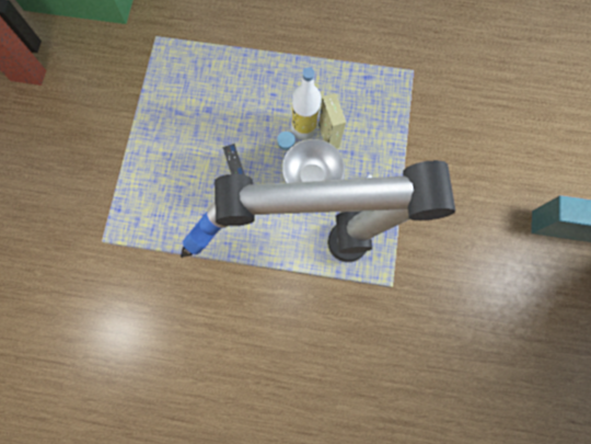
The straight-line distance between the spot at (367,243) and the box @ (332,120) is 1 ft.
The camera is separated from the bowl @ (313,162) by 5 ft.
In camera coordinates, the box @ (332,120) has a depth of 4 ft.
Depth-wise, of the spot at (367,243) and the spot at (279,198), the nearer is the spot at (279,198).
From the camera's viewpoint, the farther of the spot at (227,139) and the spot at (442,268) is the spot at (442,268).
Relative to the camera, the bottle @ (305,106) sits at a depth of 4 ft.
